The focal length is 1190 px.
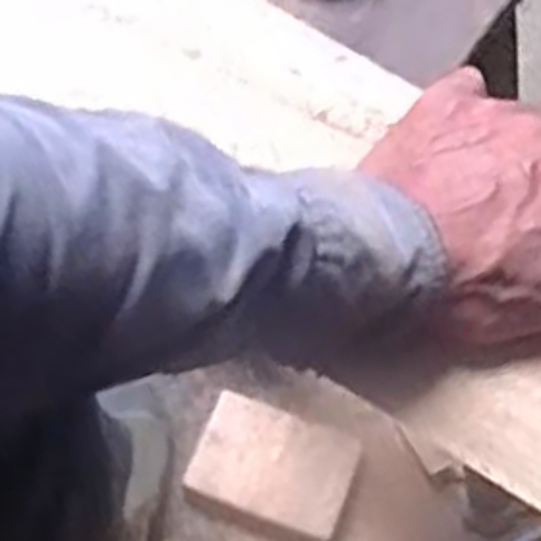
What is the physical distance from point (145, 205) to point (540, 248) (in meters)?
0.165

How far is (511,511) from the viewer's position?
35.50 inches

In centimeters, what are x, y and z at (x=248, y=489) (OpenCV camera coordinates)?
(-1.6, 16.5, 90.6)

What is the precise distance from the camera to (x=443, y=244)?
0.431 metres

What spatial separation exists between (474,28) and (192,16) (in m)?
0.133

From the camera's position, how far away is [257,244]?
1.203ft

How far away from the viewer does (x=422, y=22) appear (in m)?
0.551

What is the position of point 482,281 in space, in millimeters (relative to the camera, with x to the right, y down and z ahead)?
(78, 4, 436)

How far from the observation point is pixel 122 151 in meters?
0.347

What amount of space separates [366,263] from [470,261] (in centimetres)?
5.2

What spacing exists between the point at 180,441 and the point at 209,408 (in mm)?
35

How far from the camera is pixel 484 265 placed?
1.426 feet

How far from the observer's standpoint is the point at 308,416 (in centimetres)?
95.1

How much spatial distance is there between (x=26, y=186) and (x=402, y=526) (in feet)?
2.133

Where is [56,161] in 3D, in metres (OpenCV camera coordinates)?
(-0.058, -0.030, 0.326)

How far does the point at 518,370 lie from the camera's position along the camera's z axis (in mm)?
456

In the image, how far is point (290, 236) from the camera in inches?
14.86
